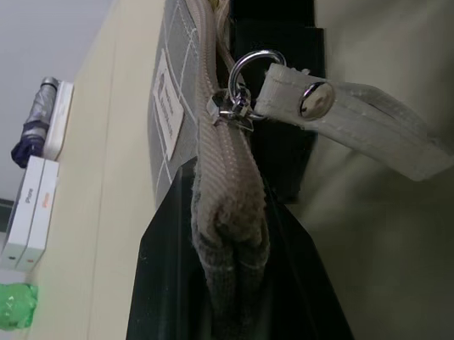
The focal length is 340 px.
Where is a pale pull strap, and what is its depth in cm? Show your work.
Location: (366, 119)
Opposite edges: (348, 146), (373, 87)
Size in pixels = √((373 − 348)² + (146 − 87)²) = 64 px
Actual size ≈ 1.2 cm
Distance = focal length × actual size / size in pixels = 340 × 1.2 / 64 = 6.4 cm
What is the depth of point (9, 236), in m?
0.463
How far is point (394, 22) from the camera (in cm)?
9.9
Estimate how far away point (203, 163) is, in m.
0.064
